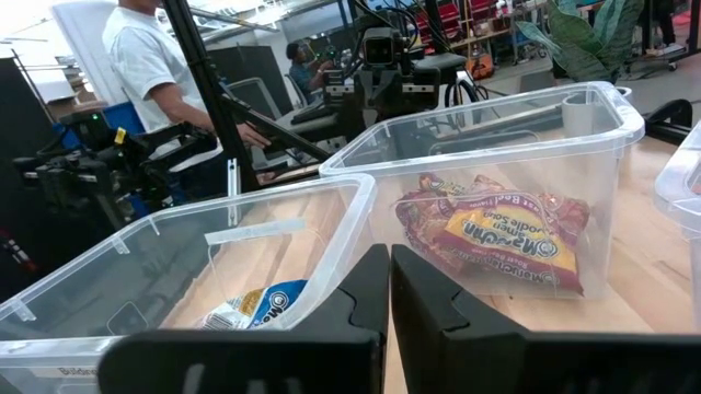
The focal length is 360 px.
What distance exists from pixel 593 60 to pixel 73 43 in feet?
14.328

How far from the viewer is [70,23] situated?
333.5 centimetres

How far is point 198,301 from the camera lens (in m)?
0.377

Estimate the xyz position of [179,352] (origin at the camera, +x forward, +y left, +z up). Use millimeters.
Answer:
(34, 17, -15)

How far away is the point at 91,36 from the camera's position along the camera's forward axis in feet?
11.406

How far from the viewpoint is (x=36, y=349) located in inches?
7.37

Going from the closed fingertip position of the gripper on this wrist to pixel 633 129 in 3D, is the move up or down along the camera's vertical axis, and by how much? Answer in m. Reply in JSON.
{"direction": "up", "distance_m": 0.064}

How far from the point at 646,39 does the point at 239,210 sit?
645.7 cm

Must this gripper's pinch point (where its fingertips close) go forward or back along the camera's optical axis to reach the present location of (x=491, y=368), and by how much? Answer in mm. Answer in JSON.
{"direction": "back", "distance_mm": 65}

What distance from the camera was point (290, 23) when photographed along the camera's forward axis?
4808 mm

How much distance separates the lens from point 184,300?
380mm

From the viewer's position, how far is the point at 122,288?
0.324 m

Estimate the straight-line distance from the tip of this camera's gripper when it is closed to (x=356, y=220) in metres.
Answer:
0.111

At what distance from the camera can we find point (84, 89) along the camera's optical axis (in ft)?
11.527

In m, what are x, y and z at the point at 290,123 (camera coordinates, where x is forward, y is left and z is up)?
(1.374, 0.257, 0.299)

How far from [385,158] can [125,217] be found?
2.238ft

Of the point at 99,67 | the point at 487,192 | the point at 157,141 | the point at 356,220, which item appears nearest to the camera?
the point at 356,220

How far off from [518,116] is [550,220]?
17.2 centimetres

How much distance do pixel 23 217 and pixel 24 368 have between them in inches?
140.27

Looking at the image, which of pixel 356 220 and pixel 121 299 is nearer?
pixel 356 220

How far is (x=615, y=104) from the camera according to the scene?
0.280 m

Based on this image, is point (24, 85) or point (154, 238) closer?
point (154, 238)

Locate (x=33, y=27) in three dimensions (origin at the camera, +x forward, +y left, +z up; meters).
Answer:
(3.220, 2.944, 1.570)

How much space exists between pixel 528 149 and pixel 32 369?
0.326 meters

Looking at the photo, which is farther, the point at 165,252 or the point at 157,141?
the point at 157,141

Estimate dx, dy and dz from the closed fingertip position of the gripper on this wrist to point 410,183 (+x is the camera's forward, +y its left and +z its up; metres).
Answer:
(0.186, -0.033, 0.033)

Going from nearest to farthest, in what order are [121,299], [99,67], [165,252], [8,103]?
1. [121,299]
2. [165,252]
3. [8,103]
4. [99,67]
